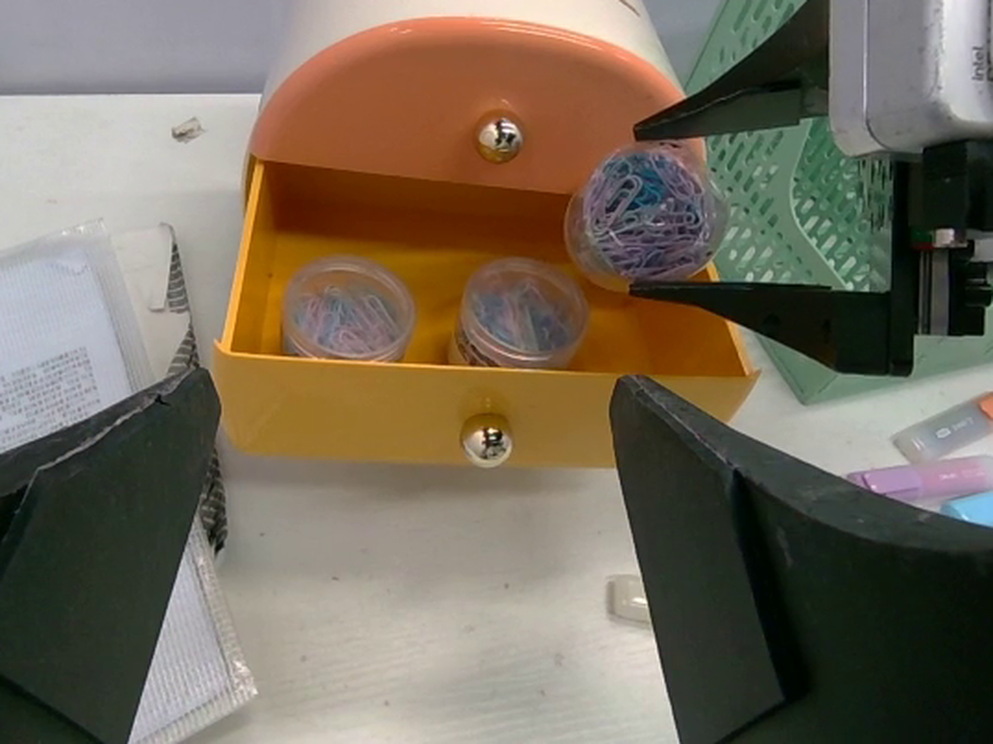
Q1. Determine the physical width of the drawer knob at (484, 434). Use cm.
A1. 2.0

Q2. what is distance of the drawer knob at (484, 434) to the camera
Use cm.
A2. 30.2

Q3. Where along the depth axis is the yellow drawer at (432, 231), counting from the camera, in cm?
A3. 42.4

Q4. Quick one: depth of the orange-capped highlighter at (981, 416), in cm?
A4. 51.7

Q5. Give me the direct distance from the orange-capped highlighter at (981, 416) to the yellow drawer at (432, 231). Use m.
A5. 0.424

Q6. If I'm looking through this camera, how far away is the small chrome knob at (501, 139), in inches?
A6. 12.1

